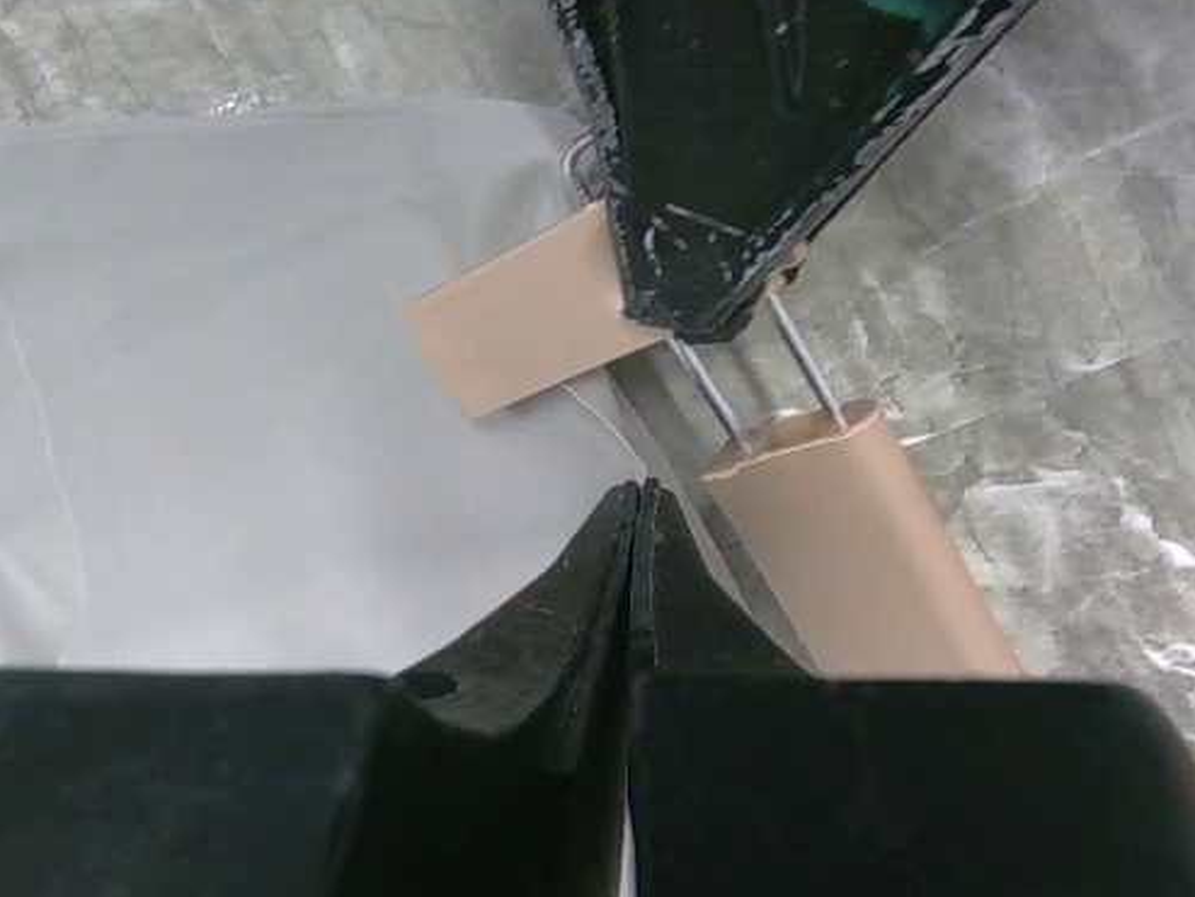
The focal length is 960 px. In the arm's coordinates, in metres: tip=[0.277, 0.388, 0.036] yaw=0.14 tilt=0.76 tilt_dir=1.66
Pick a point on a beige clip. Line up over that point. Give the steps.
Beige clip: pixel (534, 318)
Going straight down, the gripper lands at: (638, 480)
Error right in the picture: about -0.014 m
Error up in the picture: about 0.030 m
Picture right, in the arm's axes = (cos(yaw), sin(yaw)) = (cos(0.14), sin(0.14)) = (0.990, 0.140)
Picture up, in the arm's axes = (-sin(yaw), cos(yaw)) = (-0.140, 0.990)
Move = error right * picture right + error up * picture up = -0.014 * (0.990, 0.140) + 0.030 * (-0.140, 0.990) = (-0.018, 0.028) m
Target = tip + move = (0.277, 0.388) + (-0.018, 0.028) = (0.259, 0.416) m
Distance to move = sqrt((-0.018)^2 + 0.028^2) = 0.033 m
Lined up before the move (within 0.02 m)? 0.033 >= 0.02, so no
